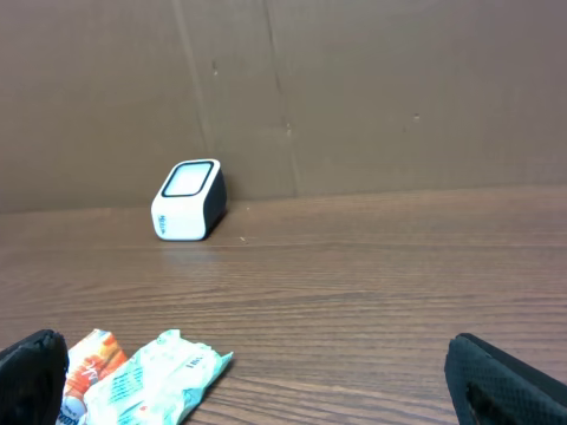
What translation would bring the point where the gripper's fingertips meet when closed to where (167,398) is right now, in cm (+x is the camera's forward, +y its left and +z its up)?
(19.7, 8.5, -11.0)

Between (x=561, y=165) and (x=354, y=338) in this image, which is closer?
(x=354, y=338)

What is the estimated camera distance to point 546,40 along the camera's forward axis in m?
0.487

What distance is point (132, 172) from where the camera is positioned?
0.743 meters

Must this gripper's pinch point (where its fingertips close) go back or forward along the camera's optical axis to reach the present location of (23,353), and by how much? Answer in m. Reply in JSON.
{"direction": "back", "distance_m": 0.018}

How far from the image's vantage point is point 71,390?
11.16 inches

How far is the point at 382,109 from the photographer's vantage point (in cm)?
57.2

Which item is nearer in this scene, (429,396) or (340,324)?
(429,396)

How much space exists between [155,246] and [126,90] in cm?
29.2

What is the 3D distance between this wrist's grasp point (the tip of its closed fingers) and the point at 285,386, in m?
0.244

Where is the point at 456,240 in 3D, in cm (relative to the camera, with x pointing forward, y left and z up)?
(46.7, -20.6, -3.3)

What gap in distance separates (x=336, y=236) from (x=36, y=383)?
0.459m

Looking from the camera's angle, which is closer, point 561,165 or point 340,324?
point 340,324

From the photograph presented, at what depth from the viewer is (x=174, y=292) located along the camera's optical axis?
0.460m

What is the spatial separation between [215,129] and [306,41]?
20.7 cm

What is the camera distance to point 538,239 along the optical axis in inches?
17.48

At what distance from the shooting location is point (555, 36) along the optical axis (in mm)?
483

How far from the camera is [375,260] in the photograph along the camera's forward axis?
45.5 cm

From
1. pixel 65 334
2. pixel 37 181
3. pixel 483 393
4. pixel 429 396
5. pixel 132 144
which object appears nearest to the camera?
pixel 483 393

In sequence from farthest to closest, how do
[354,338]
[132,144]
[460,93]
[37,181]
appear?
[37,181] → [132,144] → [460,93] → [354,338]

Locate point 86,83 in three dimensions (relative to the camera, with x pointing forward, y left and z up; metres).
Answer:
(0.680, 0.361, 0.237)

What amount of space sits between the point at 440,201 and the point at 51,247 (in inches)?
25.11

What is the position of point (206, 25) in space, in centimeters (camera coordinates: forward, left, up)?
(57.9, 11.9, 28.8)

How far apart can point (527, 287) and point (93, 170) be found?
755 millimetres

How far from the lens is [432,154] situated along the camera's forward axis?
22.92 inches

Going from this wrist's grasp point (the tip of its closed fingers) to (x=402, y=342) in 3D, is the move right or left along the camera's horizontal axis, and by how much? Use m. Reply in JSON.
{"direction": "right", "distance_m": 0.107}

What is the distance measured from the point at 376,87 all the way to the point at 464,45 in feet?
0.399
